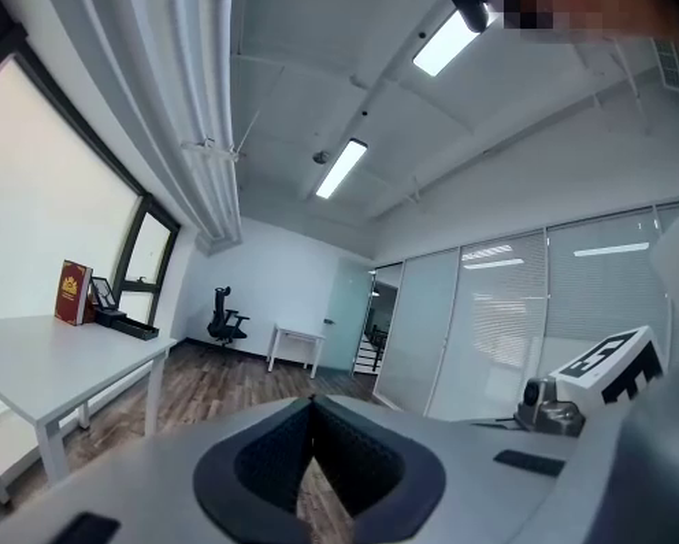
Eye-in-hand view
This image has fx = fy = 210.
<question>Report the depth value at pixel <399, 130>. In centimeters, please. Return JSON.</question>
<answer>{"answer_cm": 238.6}</answer>
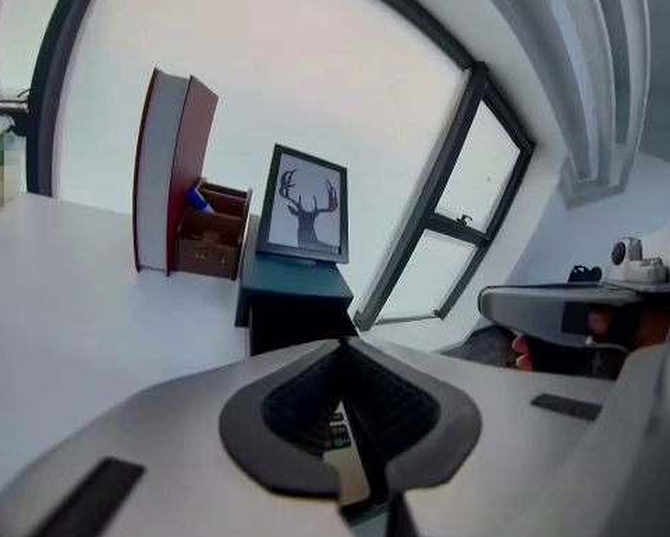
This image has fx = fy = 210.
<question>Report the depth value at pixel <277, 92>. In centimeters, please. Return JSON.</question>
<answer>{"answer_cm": 56.4}</answer>
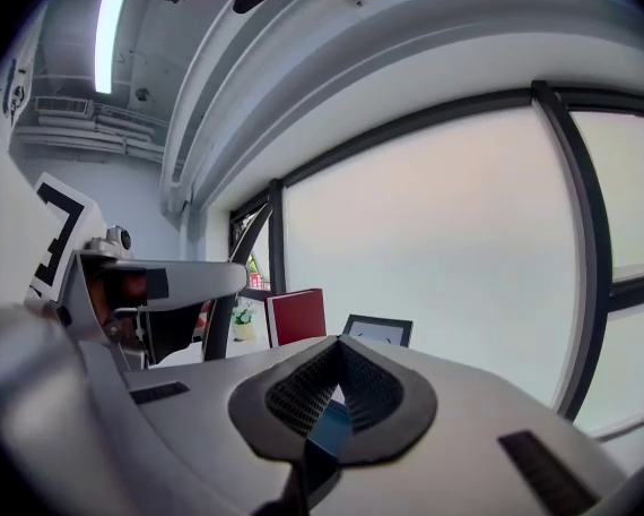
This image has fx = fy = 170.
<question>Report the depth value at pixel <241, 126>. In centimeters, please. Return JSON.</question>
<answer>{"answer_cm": 91.1}</answer>
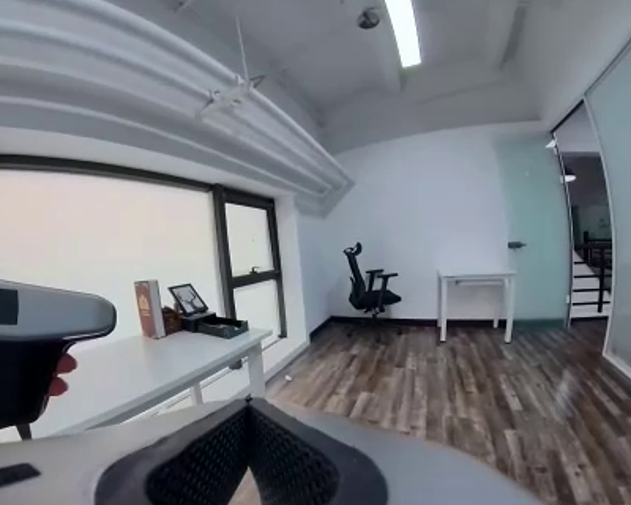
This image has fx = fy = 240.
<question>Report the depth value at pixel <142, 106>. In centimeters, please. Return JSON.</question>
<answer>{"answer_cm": 104.2}</answer>
